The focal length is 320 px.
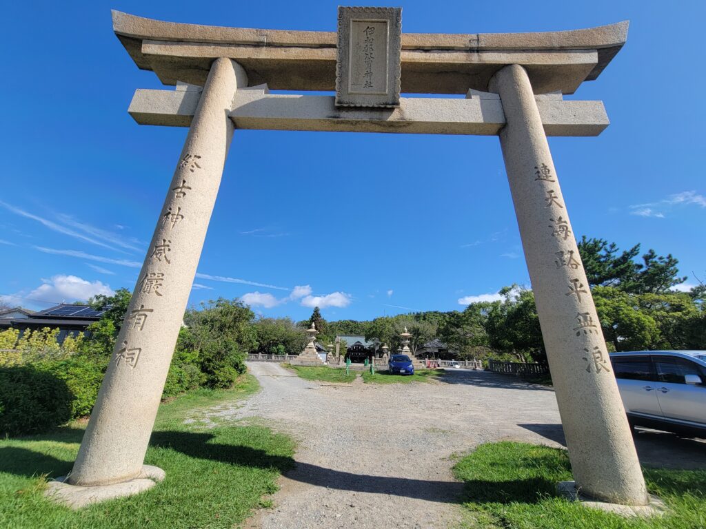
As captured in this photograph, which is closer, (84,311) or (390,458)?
(390,458)

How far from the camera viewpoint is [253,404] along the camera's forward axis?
10.2 meters

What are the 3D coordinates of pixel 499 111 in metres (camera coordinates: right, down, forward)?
(2.22, -2.31, 4.85)

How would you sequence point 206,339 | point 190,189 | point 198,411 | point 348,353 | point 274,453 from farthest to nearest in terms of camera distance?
1. point 348,353
2. point 206,339
3. point 198,411
4. point 274,453
5. point 190,189

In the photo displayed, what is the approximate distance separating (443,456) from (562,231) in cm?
397

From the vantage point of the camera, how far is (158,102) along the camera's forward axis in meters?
4.85

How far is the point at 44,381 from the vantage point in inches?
238

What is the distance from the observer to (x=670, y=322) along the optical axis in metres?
18.0

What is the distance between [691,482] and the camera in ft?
12.2

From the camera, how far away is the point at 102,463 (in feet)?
10.6

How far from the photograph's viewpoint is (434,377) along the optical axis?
2106cm

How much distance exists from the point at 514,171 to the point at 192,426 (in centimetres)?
772

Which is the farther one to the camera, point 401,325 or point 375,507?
point 401,325

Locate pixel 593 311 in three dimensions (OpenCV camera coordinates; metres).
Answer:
(2.78, 0.54, 3.69)

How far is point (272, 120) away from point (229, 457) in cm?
508

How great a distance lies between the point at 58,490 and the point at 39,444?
247cm

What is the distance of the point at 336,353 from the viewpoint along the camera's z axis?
41594 mm

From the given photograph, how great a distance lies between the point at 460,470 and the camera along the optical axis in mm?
4492

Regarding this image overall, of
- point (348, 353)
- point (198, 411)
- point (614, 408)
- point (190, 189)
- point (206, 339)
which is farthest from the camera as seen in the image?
point (348, 353)

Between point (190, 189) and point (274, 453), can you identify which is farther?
point (274, 453)

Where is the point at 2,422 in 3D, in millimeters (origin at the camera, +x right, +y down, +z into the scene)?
(-5702, 2574, 5211)

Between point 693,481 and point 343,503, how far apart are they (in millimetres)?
4115

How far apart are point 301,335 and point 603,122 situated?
45.2 meters
